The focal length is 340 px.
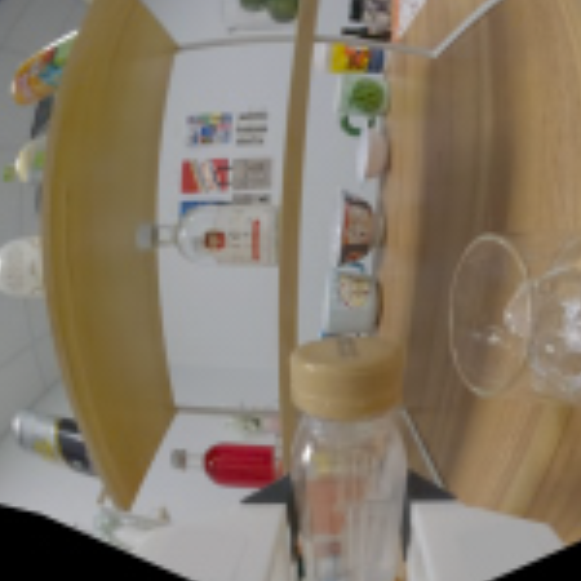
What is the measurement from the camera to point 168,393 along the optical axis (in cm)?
40.8

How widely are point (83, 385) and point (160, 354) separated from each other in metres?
0.170

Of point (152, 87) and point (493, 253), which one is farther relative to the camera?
point (152, 87)

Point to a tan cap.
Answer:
[346, 381]

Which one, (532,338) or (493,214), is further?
(493,214)

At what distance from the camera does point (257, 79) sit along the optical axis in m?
1.807

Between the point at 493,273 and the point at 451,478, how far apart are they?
0.244 m

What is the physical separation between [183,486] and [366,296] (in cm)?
113.2

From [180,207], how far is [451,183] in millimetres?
1957

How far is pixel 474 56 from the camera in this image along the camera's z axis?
223mm

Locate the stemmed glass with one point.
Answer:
(555, 319)

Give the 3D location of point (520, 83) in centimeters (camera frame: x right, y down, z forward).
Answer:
(15.6, -15.5, 16.5)

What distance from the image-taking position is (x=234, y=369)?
2246mm

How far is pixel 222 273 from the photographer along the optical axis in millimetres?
2103

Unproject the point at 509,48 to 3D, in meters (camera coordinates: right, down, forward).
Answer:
(0.157, -0.195, 0.166)

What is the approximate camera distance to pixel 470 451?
237 mm

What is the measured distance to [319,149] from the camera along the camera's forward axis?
1903 millimetres

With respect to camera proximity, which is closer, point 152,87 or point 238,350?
point 152,87

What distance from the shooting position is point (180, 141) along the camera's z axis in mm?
1916
